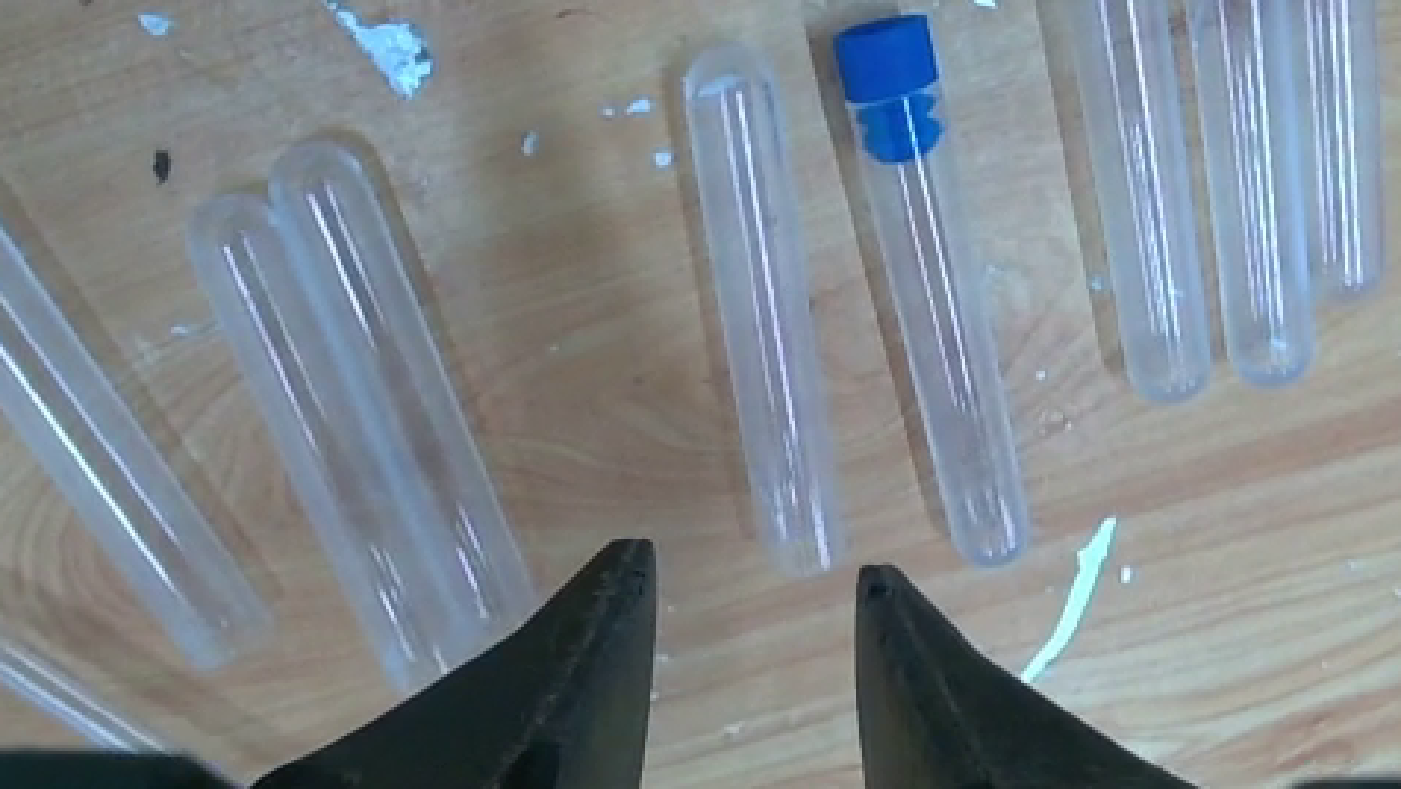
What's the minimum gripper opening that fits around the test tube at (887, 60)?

~1.3 cm

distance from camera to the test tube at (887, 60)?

~14.8 cm

